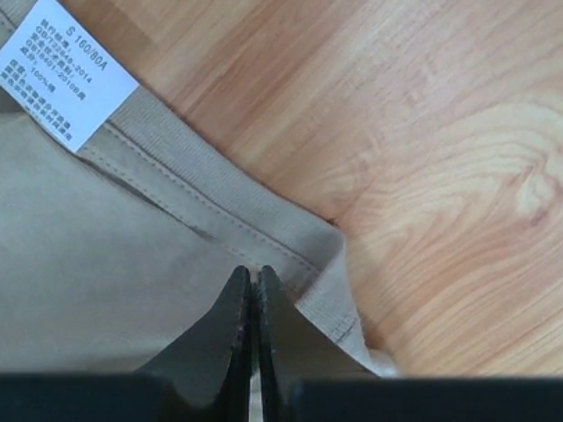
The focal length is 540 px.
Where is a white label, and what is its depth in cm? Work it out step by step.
Pixel: (50, 64)
Opposite edges: (15, 29), (104, 119)
Span in the image = sqrt((104 - 15)**2 + (119 - 29)**2) = 127 px
Actual span ~ 3.2 cm
Depth = focal length * actual span / span in the image = 540 * 3.2 / 127 = 13.6 cm
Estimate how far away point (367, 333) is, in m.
0.184
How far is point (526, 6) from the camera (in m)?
0.137
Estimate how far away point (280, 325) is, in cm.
10.1
